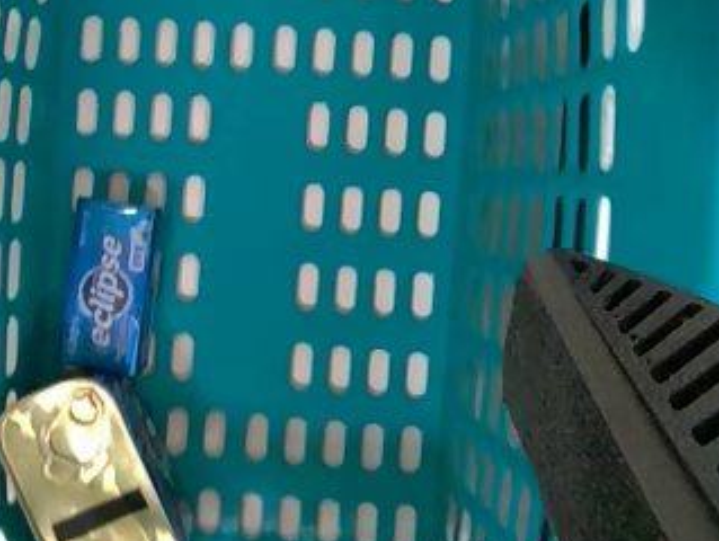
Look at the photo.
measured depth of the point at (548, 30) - 12.5 inches.
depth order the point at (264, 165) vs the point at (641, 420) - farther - The point at (264, 165).
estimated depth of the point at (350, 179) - 16.2 inches.
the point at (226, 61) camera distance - 15.9 inches.
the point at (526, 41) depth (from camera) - 13.4 inches.
